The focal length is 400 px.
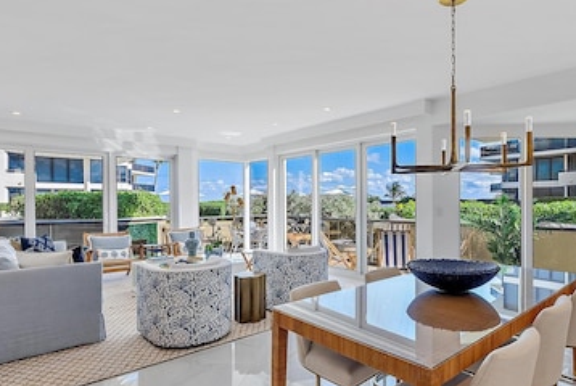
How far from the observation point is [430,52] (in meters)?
3.23

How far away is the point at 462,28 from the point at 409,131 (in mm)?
2378

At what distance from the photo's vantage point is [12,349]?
3.34 m

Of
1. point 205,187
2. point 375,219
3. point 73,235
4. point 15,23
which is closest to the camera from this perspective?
point 15,23

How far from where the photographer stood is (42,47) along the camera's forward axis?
354cm

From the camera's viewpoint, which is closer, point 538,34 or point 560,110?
point 538,34

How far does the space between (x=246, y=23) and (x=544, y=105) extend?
291 centimetres

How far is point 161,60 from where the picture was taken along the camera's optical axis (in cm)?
373

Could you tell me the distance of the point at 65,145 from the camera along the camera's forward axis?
7.02 m

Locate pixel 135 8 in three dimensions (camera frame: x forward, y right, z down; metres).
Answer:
(2.75, -0.93, -1.16)

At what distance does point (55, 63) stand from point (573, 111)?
4.99 meters

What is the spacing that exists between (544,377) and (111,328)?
3.74 metres

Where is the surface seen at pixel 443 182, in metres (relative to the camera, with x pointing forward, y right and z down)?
(4.75, 1.94, -0.13)

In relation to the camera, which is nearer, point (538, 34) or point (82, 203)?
point (538, 34)

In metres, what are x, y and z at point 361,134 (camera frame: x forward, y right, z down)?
(5.92, 1.13, -0.87)

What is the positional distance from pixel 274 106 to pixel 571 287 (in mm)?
3989

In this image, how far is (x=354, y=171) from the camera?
633cm

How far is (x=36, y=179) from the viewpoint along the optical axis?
690 cm

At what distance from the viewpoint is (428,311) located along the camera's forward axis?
187cm

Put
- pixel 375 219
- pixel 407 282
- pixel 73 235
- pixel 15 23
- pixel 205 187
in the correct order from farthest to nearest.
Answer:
pixel 205 187 → pixel 73 235 → pixel 375 219 → pixel 15 23 → pixel 407 282

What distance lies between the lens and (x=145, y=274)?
3.70m

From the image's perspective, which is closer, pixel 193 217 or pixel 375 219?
pixel 375 219

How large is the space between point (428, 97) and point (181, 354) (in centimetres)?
373
